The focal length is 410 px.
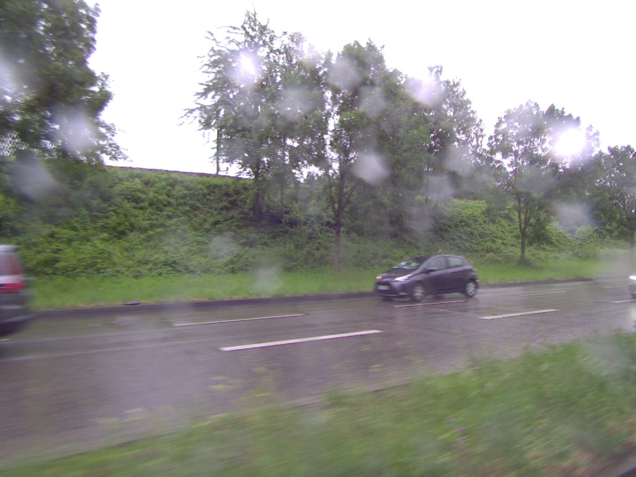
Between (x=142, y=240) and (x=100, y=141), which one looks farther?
(x=100, y=141)

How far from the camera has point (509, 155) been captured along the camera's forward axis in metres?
26.6

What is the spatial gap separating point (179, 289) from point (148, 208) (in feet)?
36.8

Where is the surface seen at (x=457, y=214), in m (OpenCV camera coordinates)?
(12.54, -2.01, 36.71)

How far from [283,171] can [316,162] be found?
2.11 m

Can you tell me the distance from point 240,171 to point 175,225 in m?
5.25

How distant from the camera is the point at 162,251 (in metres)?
18.9

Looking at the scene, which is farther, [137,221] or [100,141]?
[100,141]

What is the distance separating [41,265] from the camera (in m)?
5.89

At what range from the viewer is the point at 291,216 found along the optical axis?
1049 inches

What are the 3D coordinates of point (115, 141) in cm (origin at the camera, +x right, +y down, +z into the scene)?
(-1043, -481, 2087)

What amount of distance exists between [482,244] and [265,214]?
53.0 ft

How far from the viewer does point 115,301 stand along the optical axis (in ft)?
36.7

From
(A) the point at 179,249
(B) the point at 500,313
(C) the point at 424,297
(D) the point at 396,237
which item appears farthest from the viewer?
(D) the point at 396,237

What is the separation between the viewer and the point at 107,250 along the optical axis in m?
17.9

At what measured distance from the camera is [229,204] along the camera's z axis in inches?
1043

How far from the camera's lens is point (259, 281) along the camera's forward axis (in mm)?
14572

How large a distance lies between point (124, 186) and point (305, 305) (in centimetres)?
1476

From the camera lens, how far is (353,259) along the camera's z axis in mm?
22836

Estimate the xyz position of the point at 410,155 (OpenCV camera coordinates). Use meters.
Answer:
(4.06, -3.47, 17.90)

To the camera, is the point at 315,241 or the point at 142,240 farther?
the point at 315,241

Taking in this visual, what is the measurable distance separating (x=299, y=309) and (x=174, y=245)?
28.2ft

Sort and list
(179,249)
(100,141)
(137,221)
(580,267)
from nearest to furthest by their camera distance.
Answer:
1. (179,249)
2. (137,221)
3. (100,141)
4. (580,267)
